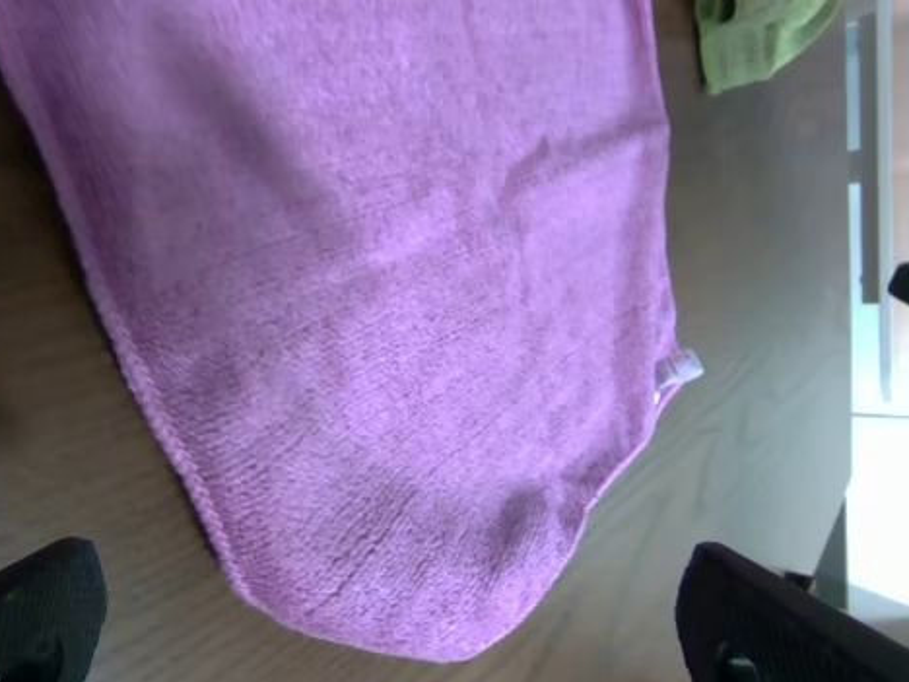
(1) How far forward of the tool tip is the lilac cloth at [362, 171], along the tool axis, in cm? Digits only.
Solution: 11.1
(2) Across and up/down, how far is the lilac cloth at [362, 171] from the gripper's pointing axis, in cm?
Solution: left by 0.6 and up by 4.0
